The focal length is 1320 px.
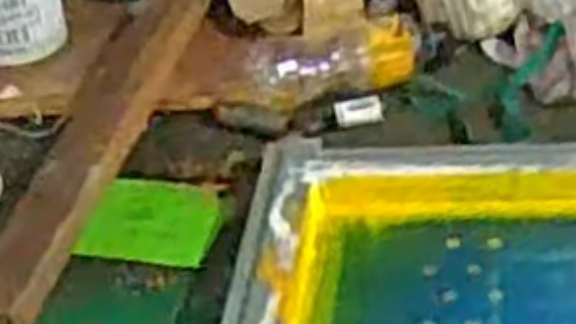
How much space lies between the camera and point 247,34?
116.1 centimetres

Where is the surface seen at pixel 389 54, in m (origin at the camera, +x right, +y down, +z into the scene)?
(0.082, -0.087, 1.068)

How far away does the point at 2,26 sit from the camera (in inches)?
44.33

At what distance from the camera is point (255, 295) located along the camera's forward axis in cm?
83.1

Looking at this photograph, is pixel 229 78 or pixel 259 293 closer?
pixel 259 293

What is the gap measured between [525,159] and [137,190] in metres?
0.286

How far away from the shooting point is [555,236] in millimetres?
907

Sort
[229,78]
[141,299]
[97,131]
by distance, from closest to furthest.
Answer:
[141,299] → [97,131] → [229,78]

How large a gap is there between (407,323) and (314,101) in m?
0.278

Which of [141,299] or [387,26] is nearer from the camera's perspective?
[141,299]

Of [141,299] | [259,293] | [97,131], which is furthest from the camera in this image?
[97,131]

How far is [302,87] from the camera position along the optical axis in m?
1.063

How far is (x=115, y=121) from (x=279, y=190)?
17.0 cm

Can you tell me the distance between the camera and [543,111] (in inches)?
41.74

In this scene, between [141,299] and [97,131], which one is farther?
[97,131]

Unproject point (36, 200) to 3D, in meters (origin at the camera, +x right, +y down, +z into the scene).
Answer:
(-0.185, 0.028, 0.981)

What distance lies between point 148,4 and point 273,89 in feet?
0.512

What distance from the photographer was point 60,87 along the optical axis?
1.119 m

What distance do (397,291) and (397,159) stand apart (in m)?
0.122

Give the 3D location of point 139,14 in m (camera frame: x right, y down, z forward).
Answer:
(-0.127, -0.126, 1.129)

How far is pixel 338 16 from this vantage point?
110.1 cm

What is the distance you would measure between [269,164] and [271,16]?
0.206 meters

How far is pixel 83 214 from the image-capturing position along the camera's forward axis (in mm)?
966
